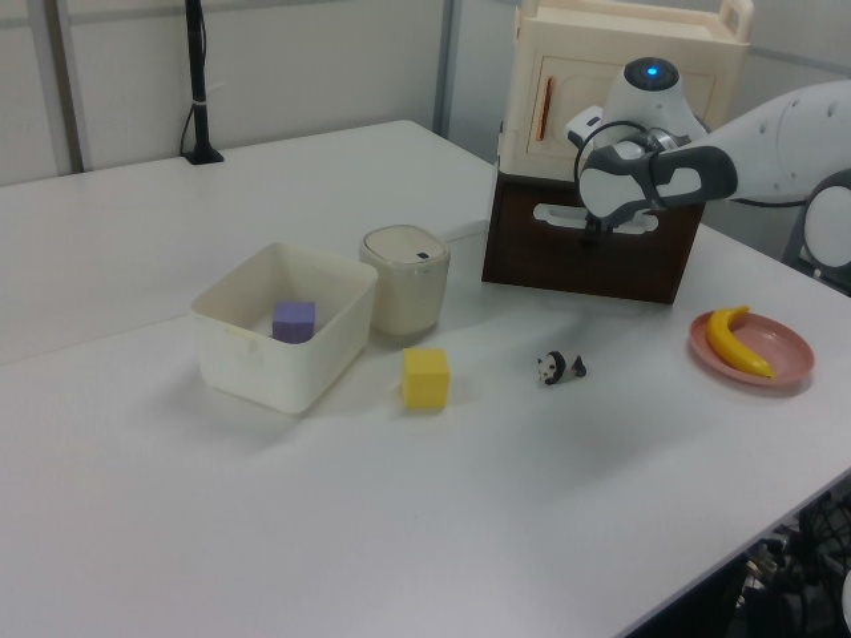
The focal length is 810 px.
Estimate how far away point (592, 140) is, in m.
1.149
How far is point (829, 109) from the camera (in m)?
0.745
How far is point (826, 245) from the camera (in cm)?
67.7
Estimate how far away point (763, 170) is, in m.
0.825
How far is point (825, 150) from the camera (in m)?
0.748
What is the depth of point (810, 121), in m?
0.760
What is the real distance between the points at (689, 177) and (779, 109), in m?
0.114
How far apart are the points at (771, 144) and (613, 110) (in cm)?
29.1
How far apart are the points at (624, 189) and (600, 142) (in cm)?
17.3
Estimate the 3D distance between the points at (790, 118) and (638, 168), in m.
0.193
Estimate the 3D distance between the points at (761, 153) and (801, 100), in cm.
6.1
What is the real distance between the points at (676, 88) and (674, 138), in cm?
6.3
